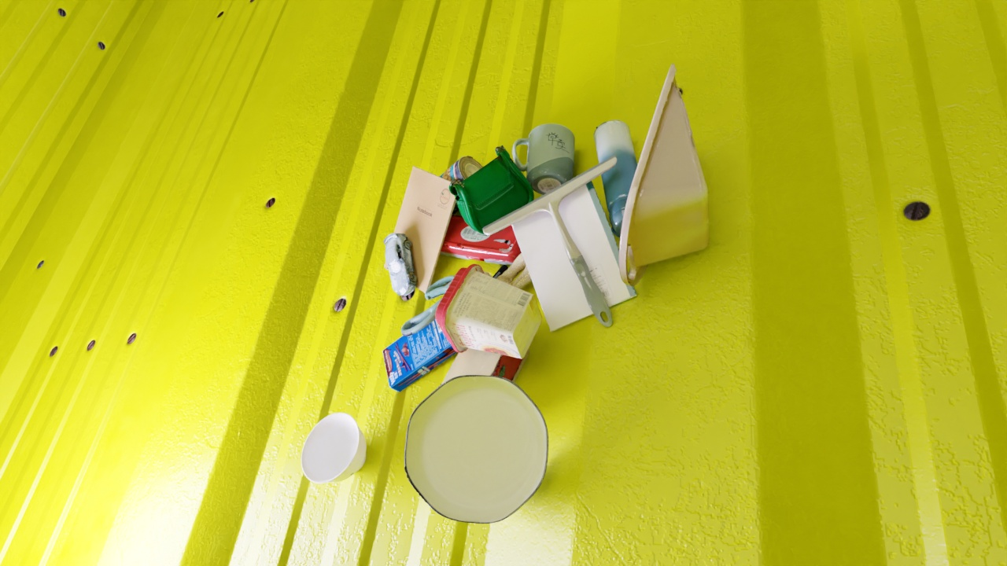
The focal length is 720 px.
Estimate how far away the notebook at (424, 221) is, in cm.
135.2
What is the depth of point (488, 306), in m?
1.01
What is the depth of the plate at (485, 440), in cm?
102.5
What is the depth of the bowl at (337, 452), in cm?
118.7
